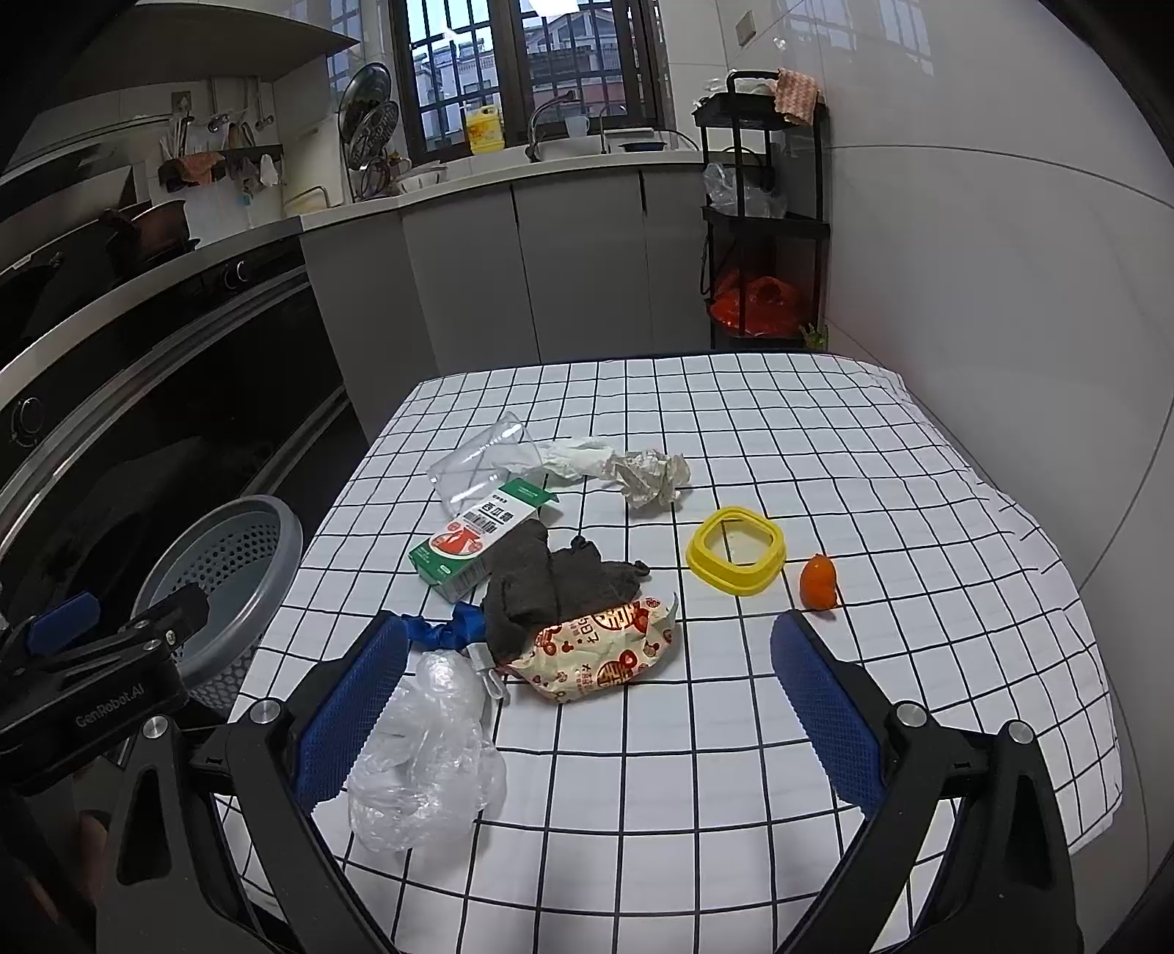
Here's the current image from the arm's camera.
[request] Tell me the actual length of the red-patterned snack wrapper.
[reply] ~94mm
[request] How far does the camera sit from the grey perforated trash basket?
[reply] ~468mm
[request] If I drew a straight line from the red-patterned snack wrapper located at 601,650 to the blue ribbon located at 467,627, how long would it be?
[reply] ~87mm
